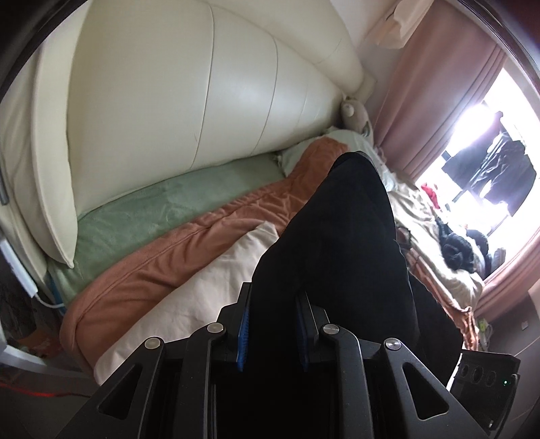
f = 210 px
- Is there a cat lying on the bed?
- No, there is no cat to be seen on the bed.
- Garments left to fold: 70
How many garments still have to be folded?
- 70 garments
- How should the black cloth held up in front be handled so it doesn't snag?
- Grip it gently and lift slowly.
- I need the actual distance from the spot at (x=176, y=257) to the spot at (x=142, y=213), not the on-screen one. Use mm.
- 116 mm
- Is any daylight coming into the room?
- Yes, bright light is coming in on the right side.
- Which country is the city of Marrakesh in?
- Marrakesh is in Morocco.
